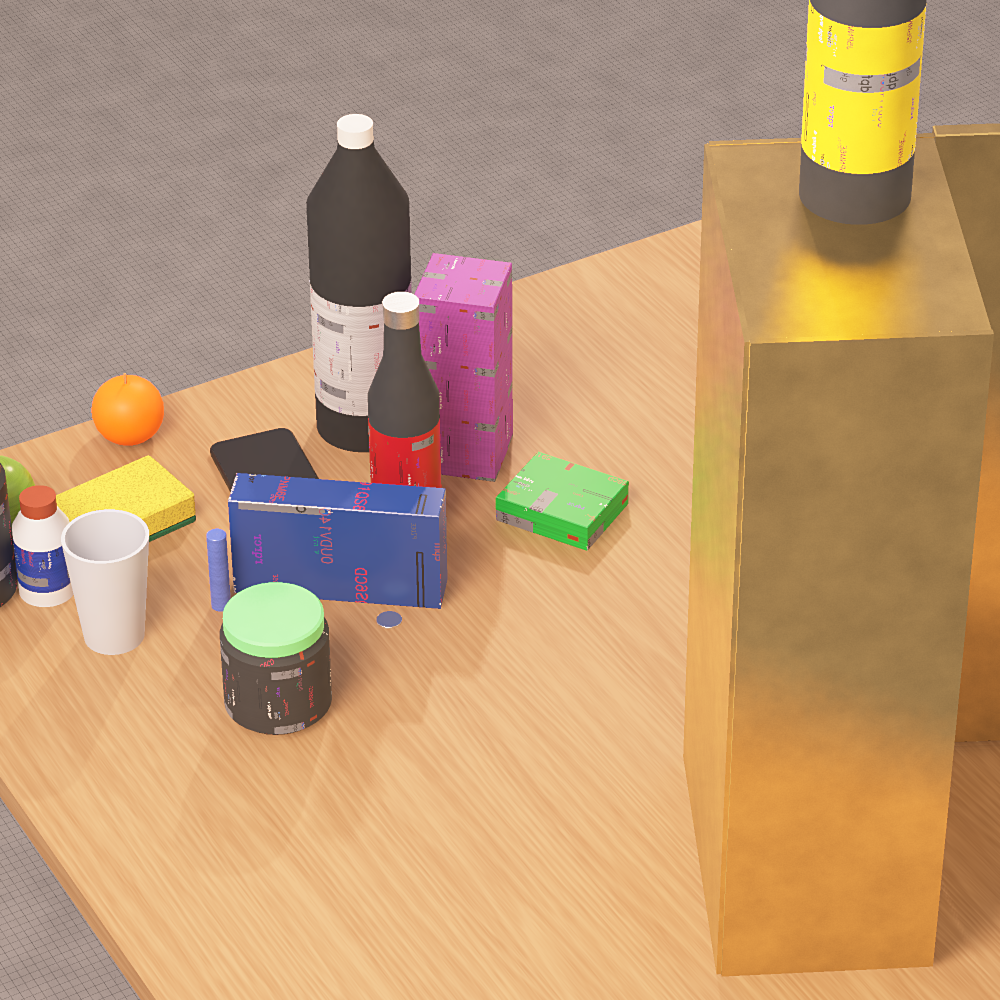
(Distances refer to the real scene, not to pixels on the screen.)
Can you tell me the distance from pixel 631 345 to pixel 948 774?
84.7 cm

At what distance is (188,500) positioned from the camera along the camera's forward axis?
118.33 inches

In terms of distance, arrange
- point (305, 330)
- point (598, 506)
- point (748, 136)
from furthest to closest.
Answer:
1. point (748, 136)
2. point (305, 330)
3. point (598, 506)

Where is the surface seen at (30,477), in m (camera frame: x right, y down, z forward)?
(-0.400, -0.019, 2.996)

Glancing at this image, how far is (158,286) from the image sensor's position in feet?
15.881

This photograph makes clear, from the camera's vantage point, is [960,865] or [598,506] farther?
[598,506]

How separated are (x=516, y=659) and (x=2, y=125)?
251.6 centimetres

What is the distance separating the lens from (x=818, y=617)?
2.384 meters

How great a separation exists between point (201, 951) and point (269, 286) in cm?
231.7

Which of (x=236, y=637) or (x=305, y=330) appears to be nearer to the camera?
(x=236, y=637)

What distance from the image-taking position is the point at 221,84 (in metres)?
5.270

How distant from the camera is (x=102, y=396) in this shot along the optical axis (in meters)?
3.084

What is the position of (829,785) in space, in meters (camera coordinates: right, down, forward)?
(0.232, 0.201, 2.478)

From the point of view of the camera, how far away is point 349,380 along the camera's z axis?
3057 mm

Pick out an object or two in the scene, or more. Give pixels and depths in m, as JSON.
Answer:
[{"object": "bottle", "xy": [403, 403], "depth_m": 2.908}, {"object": "jar", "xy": [275, 659], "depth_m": 2.754}]

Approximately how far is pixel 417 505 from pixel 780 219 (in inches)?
24.08

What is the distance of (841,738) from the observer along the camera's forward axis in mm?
2452

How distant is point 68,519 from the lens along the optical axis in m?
2.916
